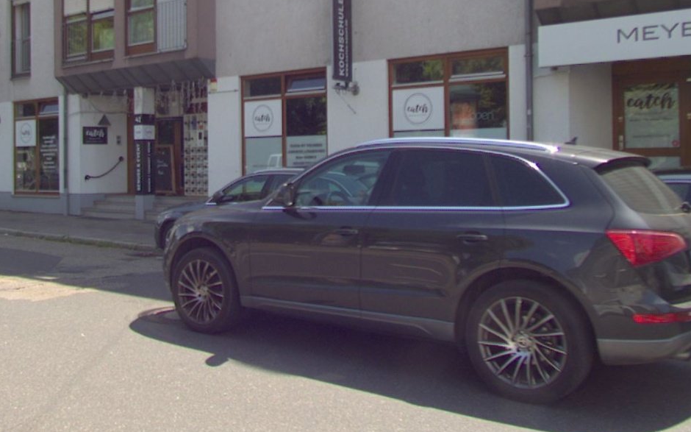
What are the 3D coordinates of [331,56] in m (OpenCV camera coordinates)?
(-0.30, -2.98, 13.98)

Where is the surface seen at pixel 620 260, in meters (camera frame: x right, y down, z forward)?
(1.52, 0.22, 4.44)

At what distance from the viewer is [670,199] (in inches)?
174

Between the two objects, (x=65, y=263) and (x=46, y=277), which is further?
(x=65, y=263)

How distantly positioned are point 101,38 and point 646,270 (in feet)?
50.8

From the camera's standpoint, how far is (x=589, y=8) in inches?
433

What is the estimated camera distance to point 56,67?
17459 mm

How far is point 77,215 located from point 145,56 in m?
4.84

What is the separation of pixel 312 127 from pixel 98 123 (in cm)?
681

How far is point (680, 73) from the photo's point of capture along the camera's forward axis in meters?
12.3

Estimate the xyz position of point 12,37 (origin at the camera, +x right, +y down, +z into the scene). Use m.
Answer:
(-9.47, -4.91, 19.50)

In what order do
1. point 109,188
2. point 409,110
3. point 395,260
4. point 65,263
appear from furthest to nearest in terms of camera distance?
point 109,188, point 409,110, point 65,263, point 395,260

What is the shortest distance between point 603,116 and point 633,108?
1.92 feet

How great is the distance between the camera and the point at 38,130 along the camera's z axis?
1916cm

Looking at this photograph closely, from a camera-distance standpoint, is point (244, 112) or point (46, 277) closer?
point (46, 277)

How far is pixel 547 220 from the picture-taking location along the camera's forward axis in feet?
15.8

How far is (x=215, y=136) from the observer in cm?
1559

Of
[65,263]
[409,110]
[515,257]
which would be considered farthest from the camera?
[409,110]

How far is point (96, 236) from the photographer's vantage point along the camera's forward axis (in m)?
15.6

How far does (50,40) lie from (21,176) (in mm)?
3940

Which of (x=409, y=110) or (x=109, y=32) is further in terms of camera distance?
(x=109, y=32)

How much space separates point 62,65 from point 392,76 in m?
8.94

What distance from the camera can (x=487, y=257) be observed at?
488cm
